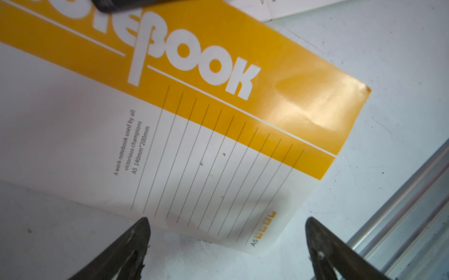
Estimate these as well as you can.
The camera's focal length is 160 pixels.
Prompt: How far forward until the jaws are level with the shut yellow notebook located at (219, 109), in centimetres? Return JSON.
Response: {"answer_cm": 3.7}

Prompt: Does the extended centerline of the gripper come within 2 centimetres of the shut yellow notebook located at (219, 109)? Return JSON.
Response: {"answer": false}

